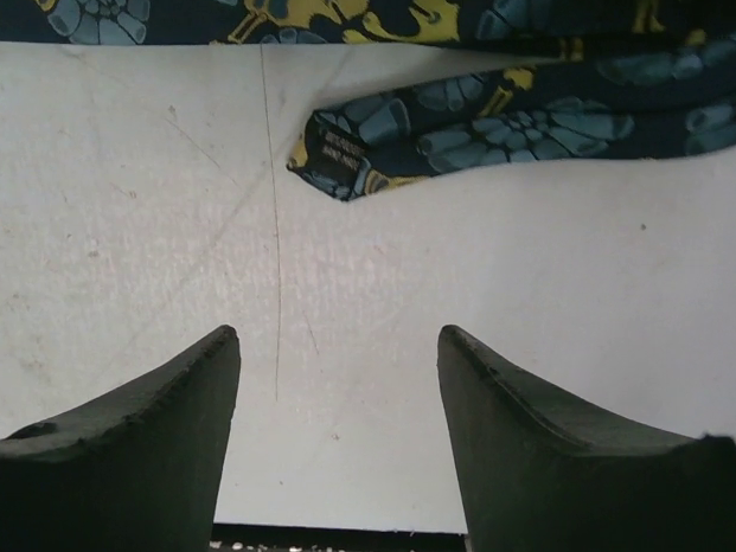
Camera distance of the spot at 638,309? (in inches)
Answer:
approx. 8.6 in
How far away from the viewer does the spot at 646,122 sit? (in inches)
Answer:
approx. 5.6 in
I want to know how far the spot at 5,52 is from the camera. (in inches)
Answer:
approx. 6.4 in
